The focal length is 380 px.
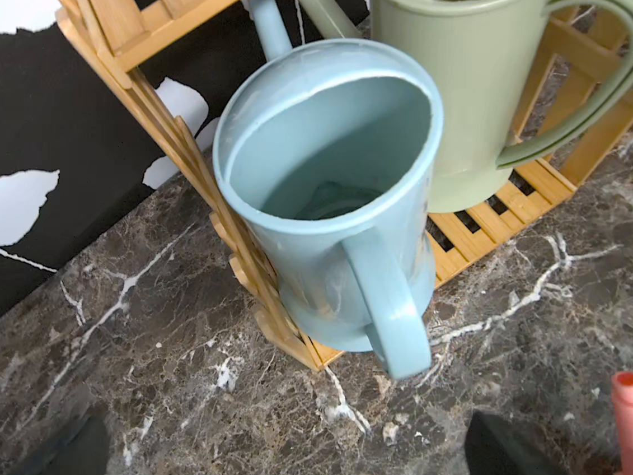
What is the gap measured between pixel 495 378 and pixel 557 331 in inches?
2.61

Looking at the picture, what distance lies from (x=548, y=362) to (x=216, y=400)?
11.64 inches

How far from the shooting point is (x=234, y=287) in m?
0.41

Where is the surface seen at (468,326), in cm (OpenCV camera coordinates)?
(13.5, 7.4, 35.8)

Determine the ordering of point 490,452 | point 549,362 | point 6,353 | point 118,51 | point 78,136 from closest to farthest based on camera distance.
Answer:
point 490,452, point 118,51, point 549,362, point 78,136, point 6,353

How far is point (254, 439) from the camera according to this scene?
0.35m

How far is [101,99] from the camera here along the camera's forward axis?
1.216ft

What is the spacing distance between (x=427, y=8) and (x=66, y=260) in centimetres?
49.1

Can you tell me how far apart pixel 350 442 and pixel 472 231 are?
0.21 meters

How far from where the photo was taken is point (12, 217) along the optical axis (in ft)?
1.25

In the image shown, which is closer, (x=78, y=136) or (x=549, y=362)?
(x=549, y=362)

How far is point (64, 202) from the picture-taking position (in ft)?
1.36

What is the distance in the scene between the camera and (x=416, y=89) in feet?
0.59

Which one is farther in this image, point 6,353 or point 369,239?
point 6,353

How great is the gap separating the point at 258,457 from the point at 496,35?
35.2 centimetres

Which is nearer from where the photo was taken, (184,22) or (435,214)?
(184,22)

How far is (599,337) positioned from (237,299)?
32.6 centimetres

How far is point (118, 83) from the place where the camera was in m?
0.17

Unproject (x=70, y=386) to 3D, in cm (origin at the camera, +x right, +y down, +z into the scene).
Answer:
(-27.0, 15.2, 39.6)

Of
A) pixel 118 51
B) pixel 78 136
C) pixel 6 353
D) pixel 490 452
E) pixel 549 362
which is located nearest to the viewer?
pixel 490 452

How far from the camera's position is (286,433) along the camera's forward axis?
1.140 feet

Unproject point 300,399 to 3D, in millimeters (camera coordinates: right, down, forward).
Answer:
(-17, 139, 356)

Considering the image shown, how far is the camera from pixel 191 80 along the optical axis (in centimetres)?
42.7
